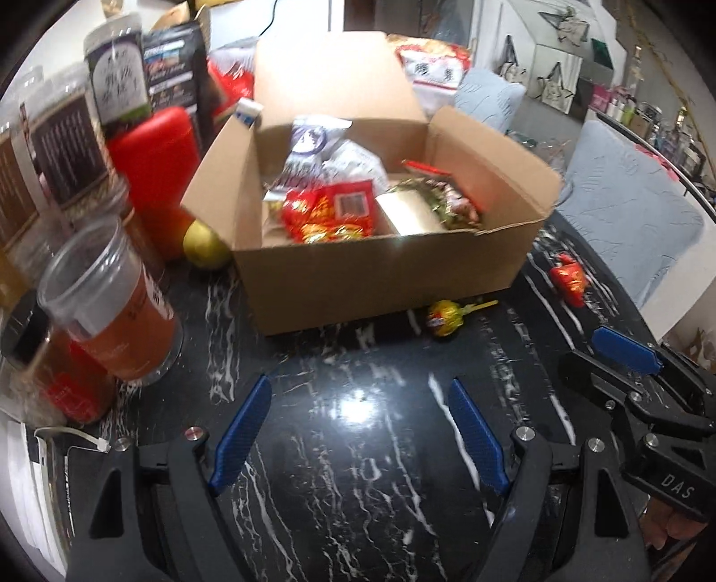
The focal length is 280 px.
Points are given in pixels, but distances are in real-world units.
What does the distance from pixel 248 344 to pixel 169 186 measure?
0.536 ft

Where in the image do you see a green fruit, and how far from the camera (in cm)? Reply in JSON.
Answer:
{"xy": [204, 246], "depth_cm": 21.1}

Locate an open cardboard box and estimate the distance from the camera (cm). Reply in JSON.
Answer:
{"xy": [381, 278], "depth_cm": 17.7}

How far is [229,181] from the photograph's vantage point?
16.7 centimetres

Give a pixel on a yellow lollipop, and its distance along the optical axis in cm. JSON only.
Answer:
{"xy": [443, 317], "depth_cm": 19.4}

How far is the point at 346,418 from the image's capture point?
16.9 cm

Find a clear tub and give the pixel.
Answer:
(112, 309)

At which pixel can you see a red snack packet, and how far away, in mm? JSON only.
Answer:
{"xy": [567, 278], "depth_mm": 226}

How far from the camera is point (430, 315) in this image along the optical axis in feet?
0.663

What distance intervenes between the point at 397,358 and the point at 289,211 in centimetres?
15.8

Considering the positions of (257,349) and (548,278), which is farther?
(548,278)

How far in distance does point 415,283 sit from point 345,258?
0.062 meters

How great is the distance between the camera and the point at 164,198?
0.637 ft

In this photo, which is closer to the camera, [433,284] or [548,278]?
[433,284]

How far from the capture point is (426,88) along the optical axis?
14.87 inches

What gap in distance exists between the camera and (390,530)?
12.3 cm

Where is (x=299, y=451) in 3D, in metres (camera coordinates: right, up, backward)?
(-0.036, -0.094, -0.154)

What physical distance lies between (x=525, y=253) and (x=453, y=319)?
0.313 feet

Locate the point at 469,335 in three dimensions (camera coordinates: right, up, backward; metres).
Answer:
(0.092, -0.027, -0.212)

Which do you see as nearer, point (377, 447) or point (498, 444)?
point (498, 444)

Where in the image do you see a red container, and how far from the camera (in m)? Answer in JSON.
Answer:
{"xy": [157, 152], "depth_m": 0.162}

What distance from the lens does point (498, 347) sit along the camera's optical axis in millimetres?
205

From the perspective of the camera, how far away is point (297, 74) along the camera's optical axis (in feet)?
0.932
